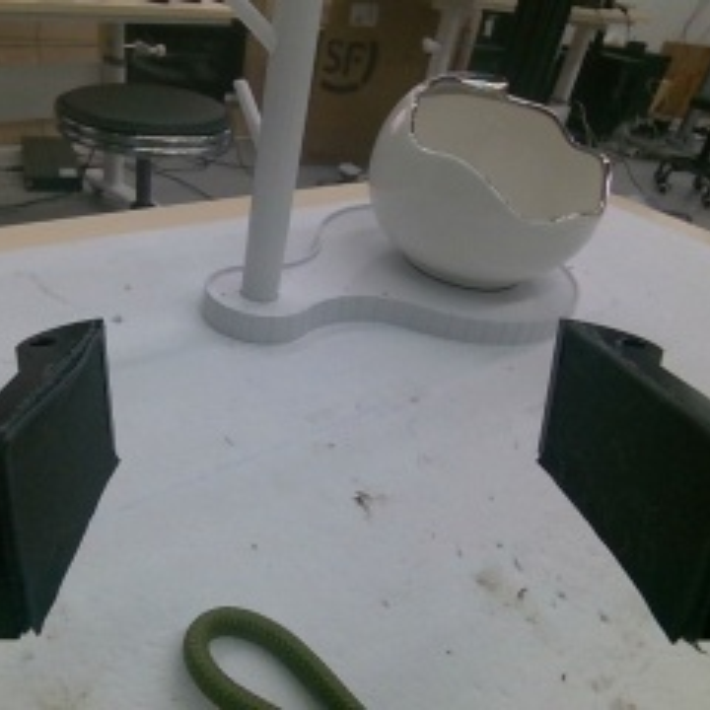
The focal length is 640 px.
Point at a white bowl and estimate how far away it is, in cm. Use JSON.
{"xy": [486, 184], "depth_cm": 32.0}
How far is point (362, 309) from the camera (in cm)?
35.6
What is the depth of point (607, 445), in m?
0.091
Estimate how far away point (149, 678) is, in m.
0.176
